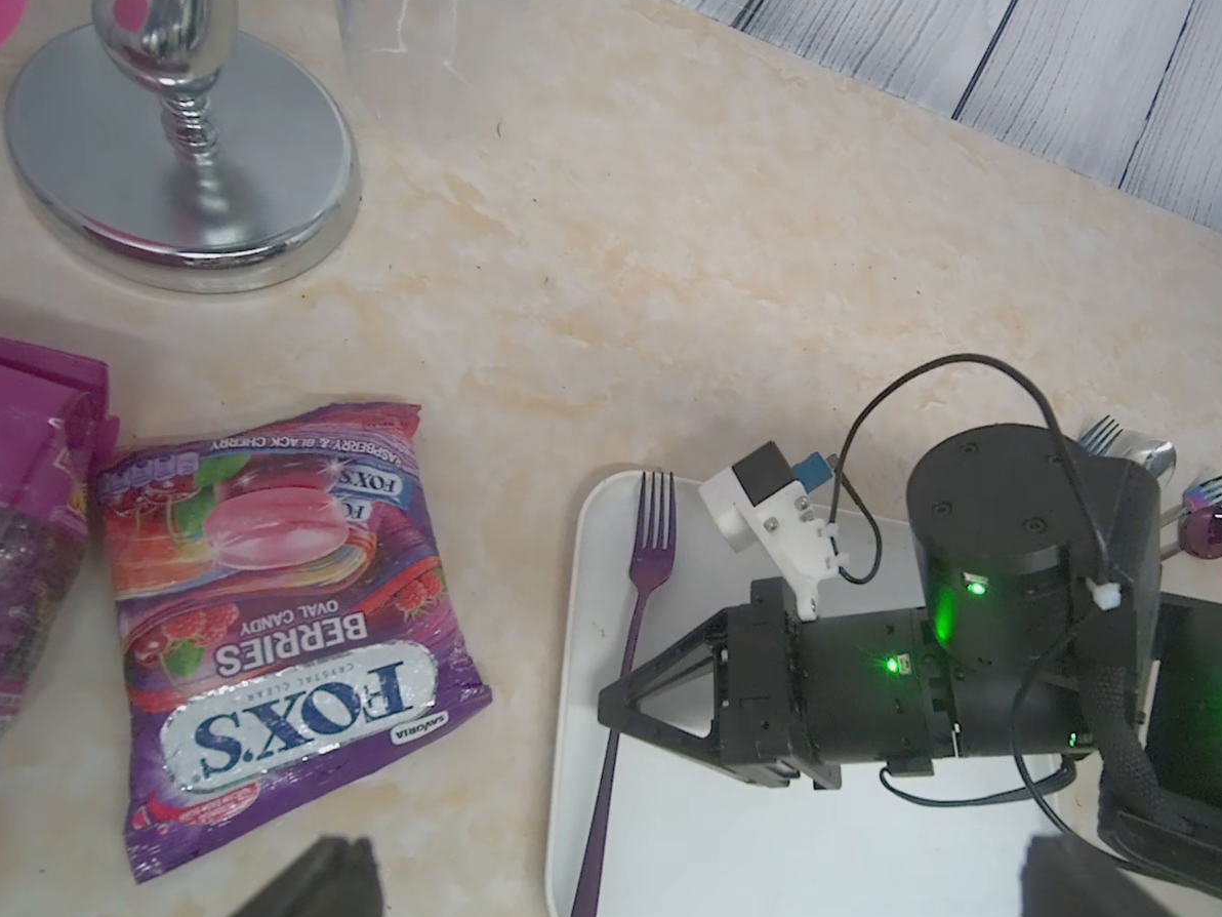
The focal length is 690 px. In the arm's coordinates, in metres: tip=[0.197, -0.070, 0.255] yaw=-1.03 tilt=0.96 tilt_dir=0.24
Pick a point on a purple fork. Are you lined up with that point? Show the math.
Purple fork: at (652, 557)
Where the gripper would land if it went straight down: (455, 812)
Offset right in the image ≈ 0.085 m
Offset up in the image ≈ 0.112 m
Image right, in the arm's axes = (cos(yaw), sin(yaw)) = (cos(-1.03), sin(-1.03)) = (0.515, -0.857)
Image up, in the arm's axes = (-sin(yaw), cos(yaw)) = (0.857, 0.515)
Move = offset right × image right + offset up × image up = 0.085 × (0.515, -0.857) + 0.112 × (0.857, 0.515) = (0.140, -0.015) m
New position = tip + move = (0.197, -0.070) + (0.140, -0.015) = (0.337, -0.085) m
Length of the move = √(0.140² + (-0.015)²) = 0.141 m
Lined up (within 0.02 m)? 0.141 ≥ 0.02, so no
